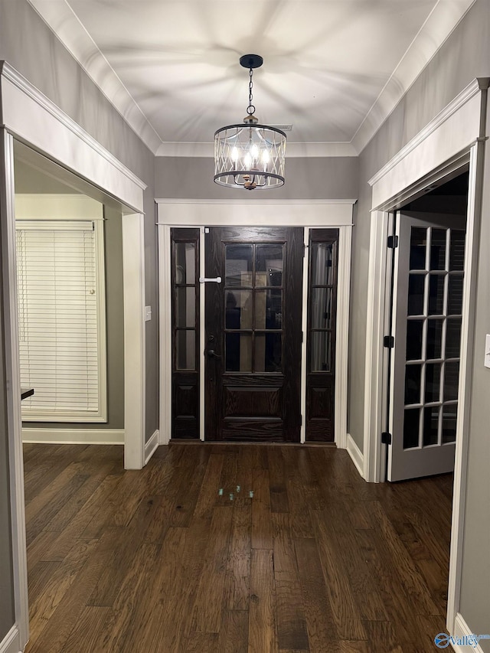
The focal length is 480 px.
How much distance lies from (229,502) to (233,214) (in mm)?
2431

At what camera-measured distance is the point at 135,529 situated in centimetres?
288

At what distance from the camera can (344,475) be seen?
3754 mm

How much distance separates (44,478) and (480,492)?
307 cm

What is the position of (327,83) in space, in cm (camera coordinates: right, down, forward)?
(50, -147, 289)

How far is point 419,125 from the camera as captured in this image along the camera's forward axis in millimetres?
2547

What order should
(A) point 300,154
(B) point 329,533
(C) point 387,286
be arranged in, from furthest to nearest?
1. (A) point 300,154
2. (C) point 387,286
3. (B) point 329,533

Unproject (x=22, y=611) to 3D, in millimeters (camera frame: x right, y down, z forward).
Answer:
(-896, 1148, 1926)

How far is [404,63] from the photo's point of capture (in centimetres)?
260

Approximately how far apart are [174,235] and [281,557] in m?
2.84

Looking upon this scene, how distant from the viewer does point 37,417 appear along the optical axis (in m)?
4.44

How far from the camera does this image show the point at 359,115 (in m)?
3.45

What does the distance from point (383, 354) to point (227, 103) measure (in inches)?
81.4

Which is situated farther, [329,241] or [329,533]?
[329,241]

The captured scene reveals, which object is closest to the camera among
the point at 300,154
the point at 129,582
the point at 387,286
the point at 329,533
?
the point at 129,582

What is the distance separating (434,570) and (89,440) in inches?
123

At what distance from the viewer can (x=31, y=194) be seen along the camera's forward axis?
4.24 meters

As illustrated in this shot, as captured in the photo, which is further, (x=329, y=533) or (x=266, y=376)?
(x=266, y=376)

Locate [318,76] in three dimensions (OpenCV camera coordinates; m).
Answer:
(0.43, -1.46, 2.80)

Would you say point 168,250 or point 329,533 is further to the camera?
point 168,250

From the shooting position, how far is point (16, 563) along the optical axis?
1882mm

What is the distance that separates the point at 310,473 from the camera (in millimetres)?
3781

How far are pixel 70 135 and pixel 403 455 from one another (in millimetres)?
3007
